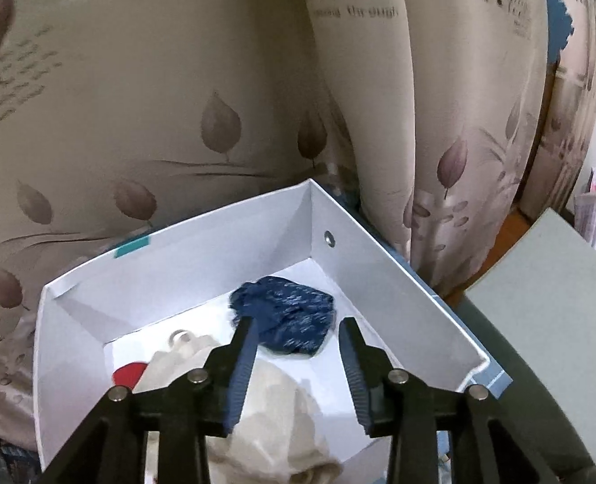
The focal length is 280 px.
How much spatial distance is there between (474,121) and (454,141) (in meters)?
0.050

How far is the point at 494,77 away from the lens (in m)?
0.271

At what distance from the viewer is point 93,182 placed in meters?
0.285

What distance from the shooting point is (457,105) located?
296 mm

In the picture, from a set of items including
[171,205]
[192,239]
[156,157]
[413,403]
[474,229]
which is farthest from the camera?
[474,229]

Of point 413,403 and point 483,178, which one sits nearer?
point 413,403

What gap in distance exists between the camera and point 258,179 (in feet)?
1.361

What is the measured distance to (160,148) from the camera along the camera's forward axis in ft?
0.986

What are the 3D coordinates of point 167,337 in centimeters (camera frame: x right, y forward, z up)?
(-14.5, 26.6, -10.5)

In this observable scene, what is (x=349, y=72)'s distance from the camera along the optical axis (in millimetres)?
195

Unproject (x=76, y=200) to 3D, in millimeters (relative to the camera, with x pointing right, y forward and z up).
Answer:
(-307, 286, 61)

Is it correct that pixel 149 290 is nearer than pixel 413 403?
No

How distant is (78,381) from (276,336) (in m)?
0.201

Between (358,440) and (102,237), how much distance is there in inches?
17.29

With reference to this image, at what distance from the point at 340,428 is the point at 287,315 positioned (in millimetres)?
118

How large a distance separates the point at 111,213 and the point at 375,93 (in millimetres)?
377

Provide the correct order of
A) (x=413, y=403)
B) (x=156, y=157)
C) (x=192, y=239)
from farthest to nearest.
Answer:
(x=156, y=157), (x=192, y=239), (x=413, y=403)

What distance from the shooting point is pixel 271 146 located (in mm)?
379

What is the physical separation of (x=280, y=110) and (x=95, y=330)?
35.5 centimetres

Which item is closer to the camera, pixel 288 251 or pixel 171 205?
pixel 288 251

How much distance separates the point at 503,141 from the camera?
364 mm

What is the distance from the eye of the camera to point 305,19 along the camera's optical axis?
0.238m

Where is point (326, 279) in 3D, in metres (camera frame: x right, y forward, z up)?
(0.033, 0.318, -0.043)
